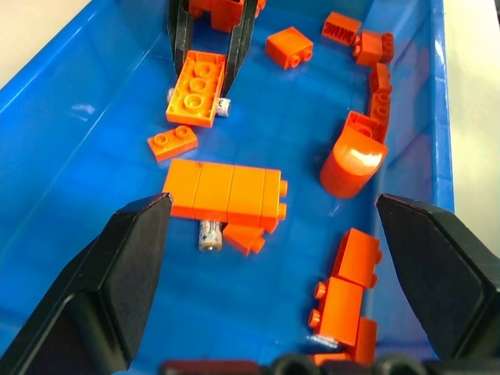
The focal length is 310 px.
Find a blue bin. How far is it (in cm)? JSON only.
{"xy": [80, 111], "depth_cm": 19.7}
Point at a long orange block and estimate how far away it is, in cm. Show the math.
Pixel: (336, 319)
Endpoints: (330, 338), (343, 280)
Span in pixels = √((343 − 330)² + (338 − 280)²) = 59 px
Physical span ≈ 2.9 cm
Depth = focal length × physical span / span in pixels = 310 × 2.9 / 59 = 15.2 cm
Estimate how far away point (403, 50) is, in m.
0.252
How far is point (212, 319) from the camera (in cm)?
16.1
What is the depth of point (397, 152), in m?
0.199
